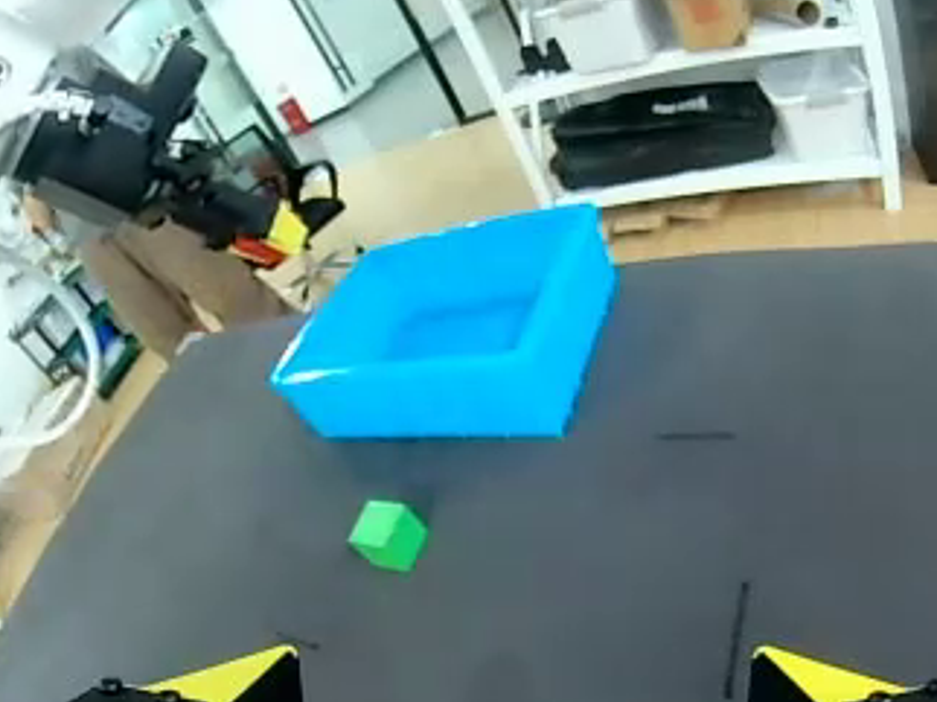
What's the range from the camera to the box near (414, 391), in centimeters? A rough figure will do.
39
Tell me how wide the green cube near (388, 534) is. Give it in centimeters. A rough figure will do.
4
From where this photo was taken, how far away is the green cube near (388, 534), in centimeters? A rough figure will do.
35
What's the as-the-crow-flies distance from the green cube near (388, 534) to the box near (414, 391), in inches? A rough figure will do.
4
